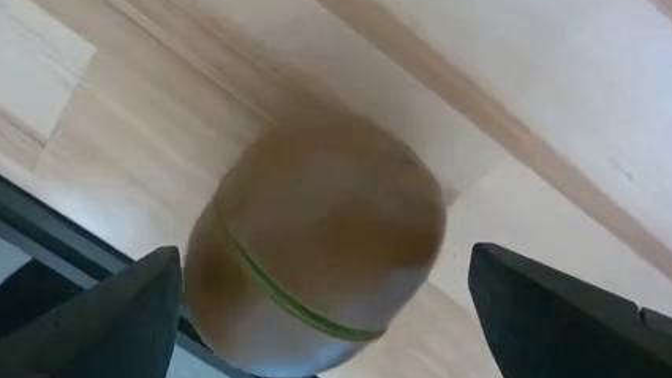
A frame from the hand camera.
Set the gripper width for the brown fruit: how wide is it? 65 millimeters
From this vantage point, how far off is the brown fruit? 104 millimeters
